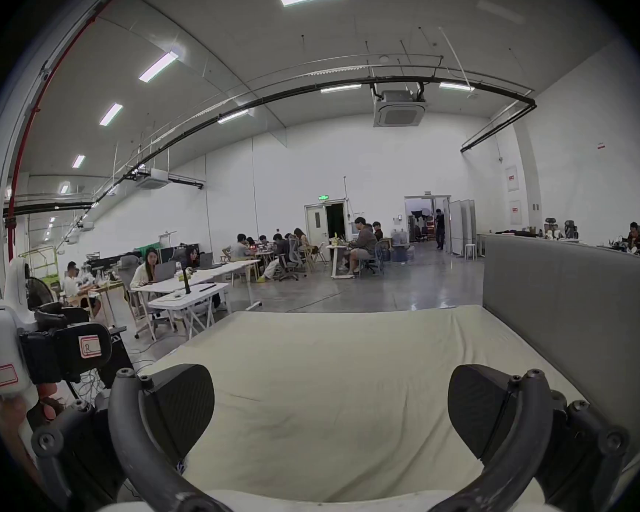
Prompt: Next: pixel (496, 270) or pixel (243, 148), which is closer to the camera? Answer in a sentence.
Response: I'd say pixel (496, 270).

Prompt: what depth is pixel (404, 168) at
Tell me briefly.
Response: Depth: 6.39 metres.

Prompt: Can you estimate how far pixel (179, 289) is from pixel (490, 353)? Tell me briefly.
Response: approx 2.29 metres

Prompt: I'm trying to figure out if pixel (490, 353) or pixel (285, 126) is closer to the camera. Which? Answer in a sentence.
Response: The nearer one is pixel (490, 353).

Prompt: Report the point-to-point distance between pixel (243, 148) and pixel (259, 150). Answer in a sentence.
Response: I'd say 0.82 metres.

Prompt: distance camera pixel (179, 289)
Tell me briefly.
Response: Looks like 1.63 metres.

